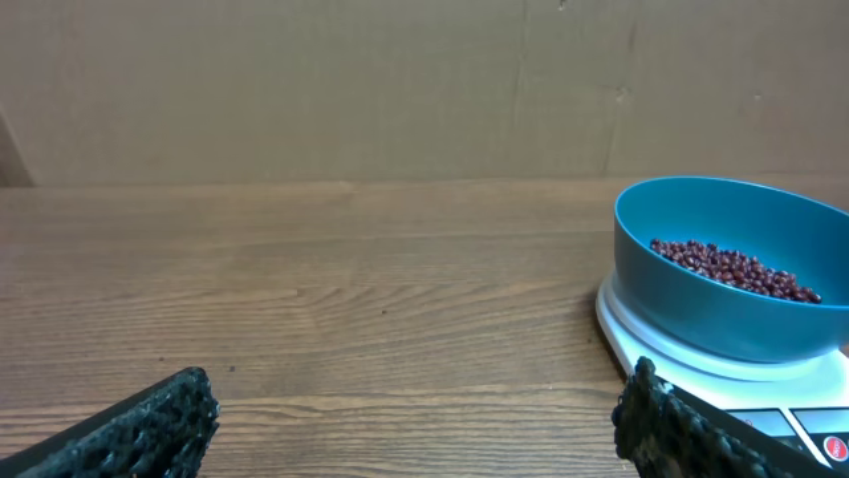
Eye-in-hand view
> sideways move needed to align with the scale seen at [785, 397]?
Roughly 22.6 centimetres to the right for the scale seen at [785, 397].
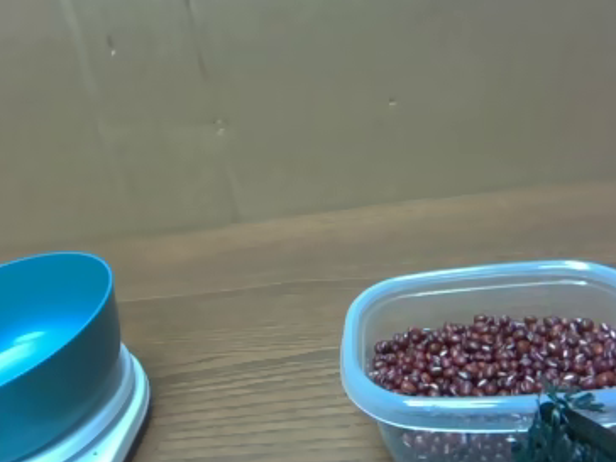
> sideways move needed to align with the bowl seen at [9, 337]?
Roughly 19.6 centimetres to the left for the bowl seen at [9, 337].
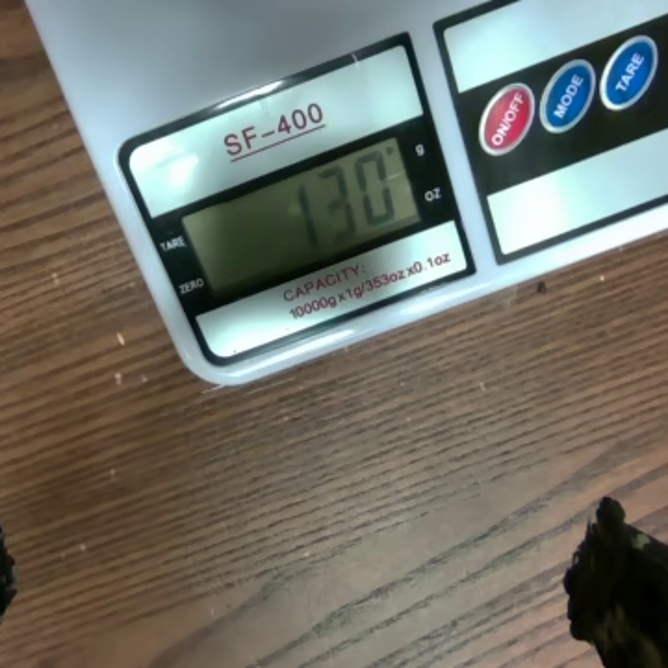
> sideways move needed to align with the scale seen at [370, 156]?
Roughly 1.5 centimetres to the right for the scale seen at [370, 156].
